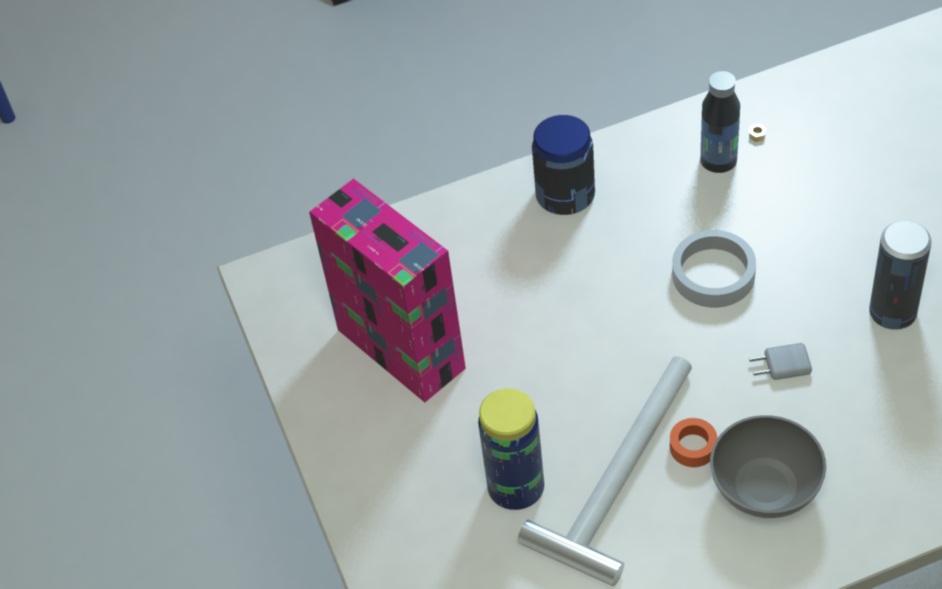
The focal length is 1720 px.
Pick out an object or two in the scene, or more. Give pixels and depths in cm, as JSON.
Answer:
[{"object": "jar", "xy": [563, 165], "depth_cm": 198.4}, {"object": "bowl", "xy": [767, 466], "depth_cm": 181.6}]

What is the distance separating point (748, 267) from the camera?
6.415ft

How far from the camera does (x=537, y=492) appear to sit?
1800mm

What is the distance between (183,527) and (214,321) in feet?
1.35

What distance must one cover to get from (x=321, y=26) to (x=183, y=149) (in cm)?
40.1

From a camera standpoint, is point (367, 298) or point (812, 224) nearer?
point (367, 298)

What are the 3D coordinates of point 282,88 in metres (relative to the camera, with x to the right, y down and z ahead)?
(-0.368, -0.401, 3.348)

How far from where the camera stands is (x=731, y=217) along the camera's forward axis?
2033mm

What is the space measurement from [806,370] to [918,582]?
85.3cm

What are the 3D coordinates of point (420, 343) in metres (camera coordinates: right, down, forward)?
(-0.054, 0.052, 1.828)

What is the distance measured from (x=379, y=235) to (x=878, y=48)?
774 mm

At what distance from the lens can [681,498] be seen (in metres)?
1.81

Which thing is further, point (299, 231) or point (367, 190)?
point (299, 231)

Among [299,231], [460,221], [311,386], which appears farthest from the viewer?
[299,231]

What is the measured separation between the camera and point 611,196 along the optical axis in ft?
6.79

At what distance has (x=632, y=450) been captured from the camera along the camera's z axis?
181.9 cm

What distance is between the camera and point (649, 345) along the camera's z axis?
6.331ft

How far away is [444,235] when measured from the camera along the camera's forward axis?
2053 mm
